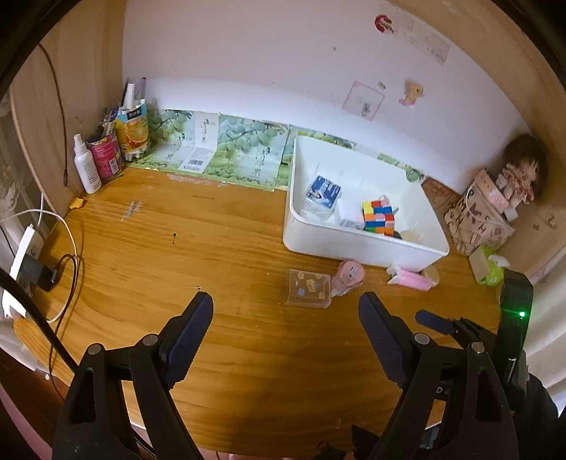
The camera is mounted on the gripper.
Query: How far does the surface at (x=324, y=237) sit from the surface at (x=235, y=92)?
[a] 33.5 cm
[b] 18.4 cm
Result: a
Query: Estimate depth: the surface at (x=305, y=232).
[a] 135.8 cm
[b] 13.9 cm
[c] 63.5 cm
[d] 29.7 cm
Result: d
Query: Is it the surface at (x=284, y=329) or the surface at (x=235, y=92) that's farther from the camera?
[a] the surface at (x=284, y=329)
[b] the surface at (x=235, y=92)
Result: b
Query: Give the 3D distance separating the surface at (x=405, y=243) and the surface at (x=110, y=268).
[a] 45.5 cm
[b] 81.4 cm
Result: a
